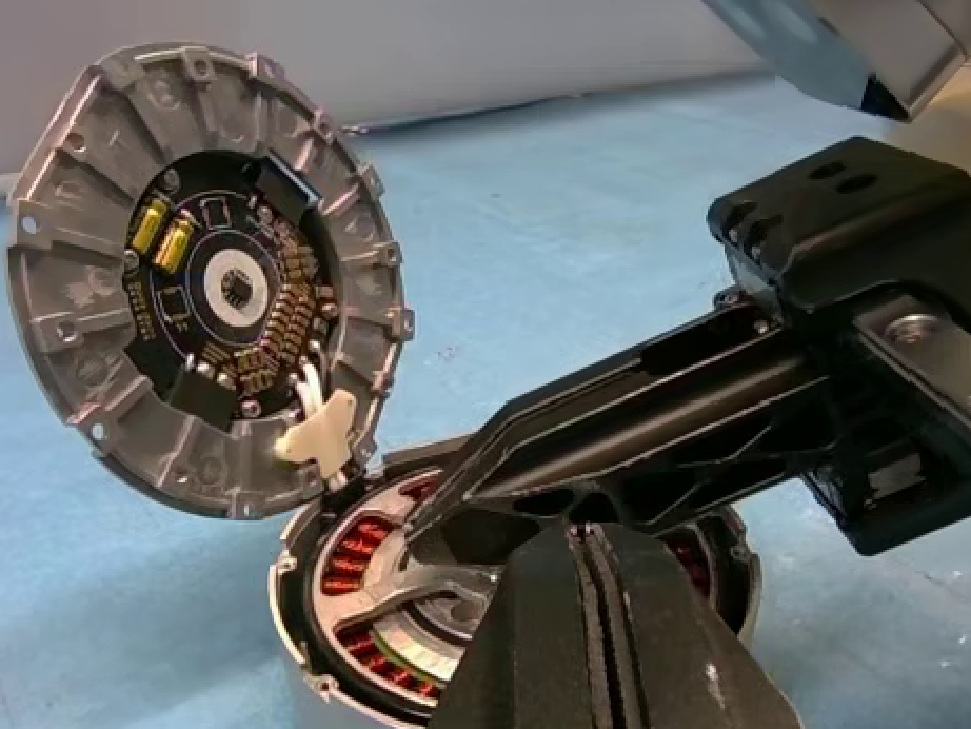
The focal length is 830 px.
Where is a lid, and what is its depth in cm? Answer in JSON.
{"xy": [213, 319], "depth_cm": 15.5}
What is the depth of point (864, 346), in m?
0.113
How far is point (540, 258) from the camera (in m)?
0.377
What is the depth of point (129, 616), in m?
0.188
